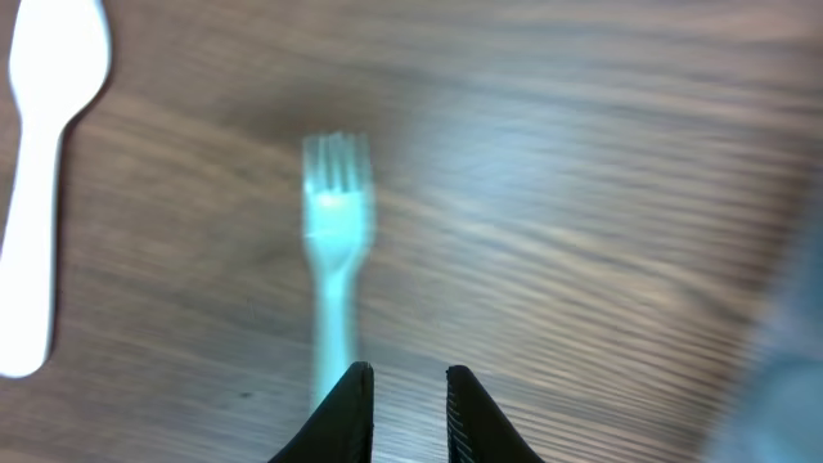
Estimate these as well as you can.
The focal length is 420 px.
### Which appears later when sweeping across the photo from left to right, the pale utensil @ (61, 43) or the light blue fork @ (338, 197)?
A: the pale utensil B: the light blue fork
B

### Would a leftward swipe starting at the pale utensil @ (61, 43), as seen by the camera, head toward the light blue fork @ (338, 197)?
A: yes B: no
B

